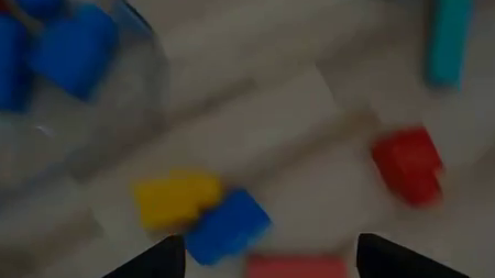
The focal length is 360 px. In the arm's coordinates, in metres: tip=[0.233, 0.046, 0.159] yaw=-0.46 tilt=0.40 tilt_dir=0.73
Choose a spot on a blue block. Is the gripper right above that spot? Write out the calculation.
Blue block: at (229, 229)
Where the gripper would land: (228, 218)
Error right in the picture ≈ 0.000 m
Error up in the picture ≈ -0.008 m
Picture right, in the arm's axes = (cos(yaw), sin(yaw)) = (cos(-0.46), sin(-0.46)) = (0.896, -0.444)
Picture up, in the arm's axes = (-sin(yaw), cos(yaw)) = (0.444, 0.896)
Move = error right * picture right + error up * picture up = 0.000 * (0.896, -0.444) + (-0.008) * (0.444, 0.896) = (-0.004, -0.007) m
Goal = tip + move = (0.233, 0.046) + (-0.004, -0.007) = (0.229, 0.039) m
Distance to move = sqrt((-0.004)^2 + (-0.007)^2) = 0.008 m
Lined up (within 0.02 m)? 0.008 < 0.02, so yes
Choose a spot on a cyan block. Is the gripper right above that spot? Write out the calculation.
Cyan block: at (453, 3)
Where the gripper would land: (228, 218)
Error right in the picture ≈ 0.177 m
Error up in the picture ≈ 0.163 m
Picture right, in the arm's axes = (cos(yaw), sin(yaw)) = (cos(-0.46), sin(-0.46)) = (0.896, -0.444)
Picture up, in the arm's axes = (-sin(yaw), cos(yaw)) = (0.444, 0.896)
Move = error right * picture right + error up * picture up = 0.177 * (0.896, -0.444) + 0.163 * (0.444, 0.896) = (0.231, 0.067) m
Goal = tip + move = (0.233, 0.046) + (0.231, 0.067) = (0.464, 0.113) m
Distance to move = sqrt(0.231^2 + 0.067^2) = 0.241 m
Lined up (within 0.02 m)? 0.241 >= 0.02, so no
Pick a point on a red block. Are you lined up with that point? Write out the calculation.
Red block: at (279, 275)
Where the gripper would land: (228, 218)
Error right in the picture ≈ 0.040 m
Error up in the picture ≈ -0.044 m
Picture right, in the arm's axes = (cos(yaw), sin(yaw)) = (cos(-0.46), sin(-0.46)) = (0.896, -0.444)
Picture up, in the arm's axes = (-sin(yaw), cos(yaw)) = (0.444, 0.896)
Move = error right * picture right + error up * picture up = 0.040 * (0.896, -0.444) + (-0.044) * (0.444, 0.896) = (0.016, -0.057) m
Goal = tip + move = (0.233, 0.046) + (0.016, -0.057) = (0.249, -0.011) m
Distance to move = sqrt(0.016^2 + (-0.057)^2) = 0.059 m
Lined up (within 0.02 m)? 0.059 >= 0.02, so no
